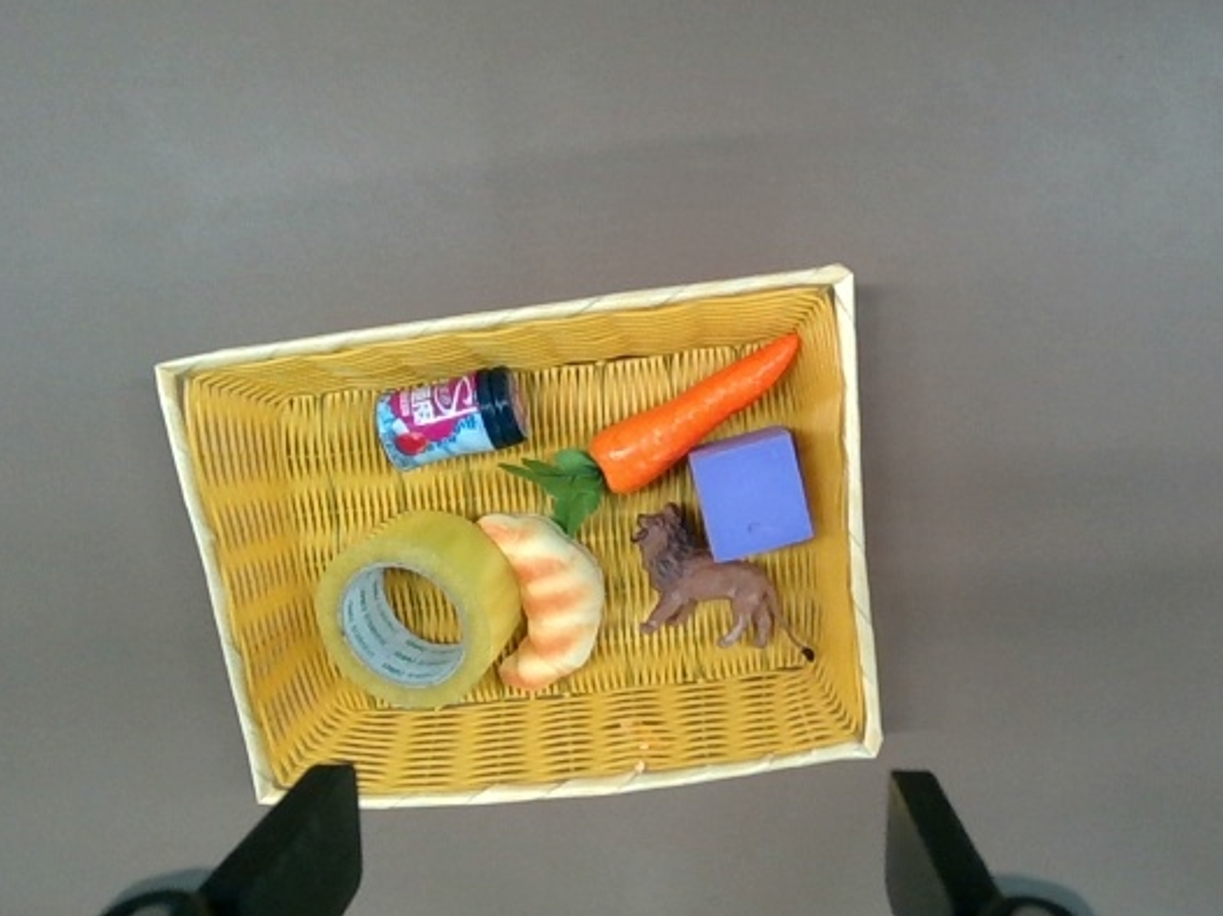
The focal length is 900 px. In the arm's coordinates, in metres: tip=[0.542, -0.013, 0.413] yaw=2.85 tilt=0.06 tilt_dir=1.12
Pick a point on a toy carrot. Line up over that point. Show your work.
Toy carrot: pixel (635, 449)
Where the gripper would land: (672, 457)
Offset right in the picture ≈ -0.021 m
Offset up in the picture ≈ 0.006 m
Picture right, in the arm's axes = (cos(yaw), sin(yaw)) = (cos(2.85), sin(2.85)) = (-0.958, 0.287)
Picture up, in the arm's axes = (-sin(yaw), cos(yaw)) = (-0.287, -0.958)
Move = offset right · picture right + offset up · picture up = -0.021 · (-0.958, 0.287) + 0.006 · (-0.287, -0.958) = (0.018, -0.012) m
New position = tip + move = (0.542, -0.013) + (0.018, -0.012) = (0.560, -0.025) m
Distance to move = √(0.018² + (-0.012)²) = 0.022 m
Lined up already (within 0.02 m)? 0.022 ≥ 0.02, so no
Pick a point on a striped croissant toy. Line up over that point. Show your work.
Striped croissant toy: pixel (559, 575)
Where the gripper would land: (672, 457)
Offset right in the picture ≈ -0.070 m
Offset up in the picture ≈ -0.071 m
Picture right, in the arm's axes = (cos(yaw), sin(yaw)) = (cos(2.85), sin(2.85)) = (-0.958, 0.287)
Picture up, in the arm's axes = (-sin(yaw), cos(yaw)) = (-0.287, -0.958)
Move = offset right · picture right + offset up · picture up = -0.070 · (-0.958, 0.287) + (-0.071) · (-0.287, -0.958) = (0.087, 0.048) m
New position = tip + move = (0.542, -0.013) + (0.087, 0.048) = (0.629, 0.035) m
Distance to move = √(0.087² + 0.048²) = 0.099 m
Lined up already (within 0.02 m)? 0.099 ≥ 0.02, so no
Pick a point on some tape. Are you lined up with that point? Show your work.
Tape: pixel (377, 652)
Where the gripper would land: (672, 457)
Offset right in the picture ≈ -0.185 m
Offset up in the picture ≈ -0.119 m
Picture right, in the arm's axes = (cos(yaw), sin(yaw)) = (cos(2.85), sin(2.85)) = (-0.958, 0.287)
Picture up, in the arm's axes = (-sin(yaw), cos(yaw)) = (-0.287, -0.958)
Move = offset right · picture right + offset up · picture up = -0.185 · (-0.958, 0.287) + (-0.119) · (-0.287, -0.958) = (0.211, 0.061) m
New position = tip + move = (0.542, -0.013) + (0.211, 0.061) = (0.753, 0.048) m
Distance to move = √(0.211² + 0.061²) = 0.220 m
Lined up (within 0.02 m)? 0.220 ≥ 0.02, so no
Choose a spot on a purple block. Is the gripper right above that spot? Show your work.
Purple block: pixel (749, 489)
Where the gripper would land: (672, 457)
Offset right in the picture ≈ 0.044 m
Offset up in the picture ≈ -0.015 m
Picture right, in the arm's axes = (cos(yaw), sin(yaw)) = (cos(2.85), sin(2.85)) = (-0.958, 0.287)
Picture up, in the arm's axes = (-sin(yaw), cos(yaw)) = (-0.287, -0.958)
Move = offset right · picture right + offset up · picture up = 0.044 · (-0.958, 0.287) + (-0.015) · (-0.287, -0.958) = (-0.038, 0.027) m
New position = tip + move = (0.542, -0.013) + (-0.038, 0.027) = (0.504, 0.014) m
Distance to move = √((-0.038)² + 0.027²) = 0.047 m
Lined up (within 0.02 m)? 0.047 ≥ 0.02, so no
